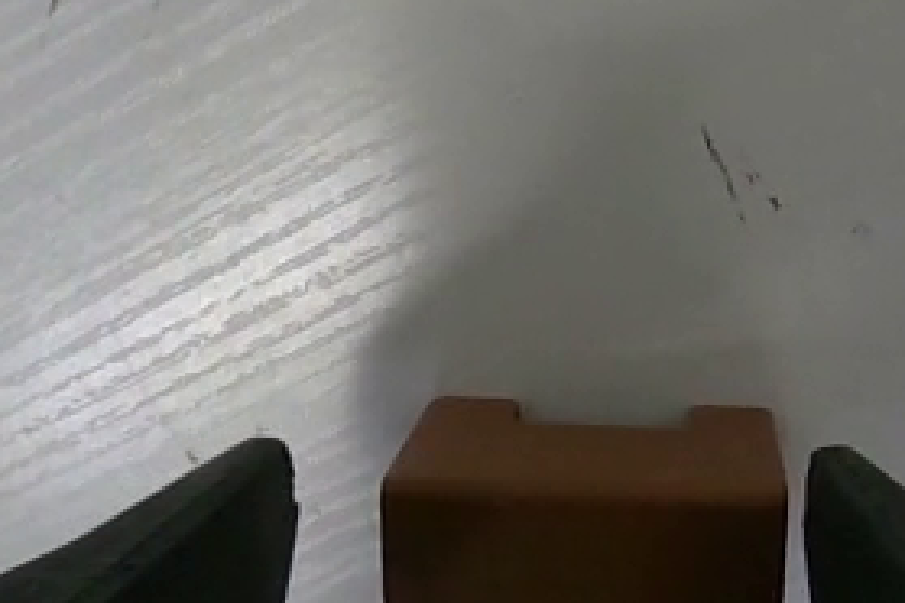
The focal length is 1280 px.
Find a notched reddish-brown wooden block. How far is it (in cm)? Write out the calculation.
Location: (582, 572)
Opposite edges: (384, 558), (783, 573)
Size in the image = √((783 − 384)² + (573 − 558)²) = 399 px
Actual size ≈ 4.3 cm
Depth = focal length × actual size / size in the image = 1280 × 4.3 / 399 = 13.8 cm
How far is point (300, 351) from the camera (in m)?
0.165
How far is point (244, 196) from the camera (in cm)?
16.1
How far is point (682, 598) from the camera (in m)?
0.138
